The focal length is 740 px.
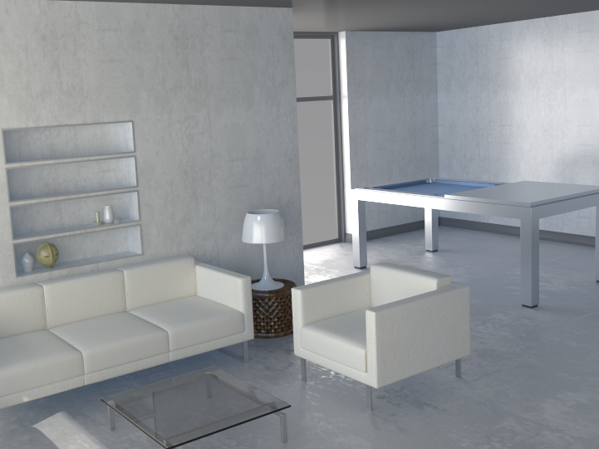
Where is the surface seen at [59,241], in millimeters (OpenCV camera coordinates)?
(-1717, 120, 5187)

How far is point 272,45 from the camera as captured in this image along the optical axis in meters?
5.88

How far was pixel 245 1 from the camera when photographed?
539 centimetres

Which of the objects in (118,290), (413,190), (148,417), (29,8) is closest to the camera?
(148,417)

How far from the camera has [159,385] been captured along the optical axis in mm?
4194

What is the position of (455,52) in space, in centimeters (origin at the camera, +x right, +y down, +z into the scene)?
(194, -214, 923)

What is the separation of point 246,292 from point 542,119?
491 cm

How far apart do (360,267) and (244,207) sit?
81.9 inches

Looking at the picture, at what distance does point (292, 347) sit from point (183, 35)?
2.43 metres

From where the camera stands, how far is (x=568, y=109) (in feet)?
26.8

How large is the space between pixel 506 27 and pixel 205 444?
652 cm

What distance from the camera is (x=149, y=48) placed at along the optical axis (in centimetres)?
522

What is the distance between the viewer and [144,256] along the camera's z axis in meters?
5.38

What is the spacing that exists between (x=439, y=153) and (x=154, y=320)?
19.1 ft

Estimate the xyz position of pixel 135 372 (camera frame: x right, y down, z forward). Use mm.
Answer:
(-1102, 995, 4938)

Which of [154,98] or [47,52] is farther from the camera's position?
[154,98]

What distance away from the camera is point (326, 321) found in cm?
463

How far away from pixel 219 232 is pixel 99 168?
1069 millimetres

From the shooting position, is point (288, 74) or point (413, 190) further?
point (413, 190)

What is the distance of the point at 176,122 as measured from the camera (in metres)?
5.43

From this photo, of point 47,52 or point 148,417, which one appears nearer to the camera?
point 148,417

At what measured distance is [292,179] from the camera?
6164 millimetres

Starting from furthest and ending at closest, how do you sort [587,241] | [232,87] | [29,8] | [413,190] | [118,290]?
1. [587,241]
2. [413,190]
3. [232,87]
4. [118,290]
5. [29,8]
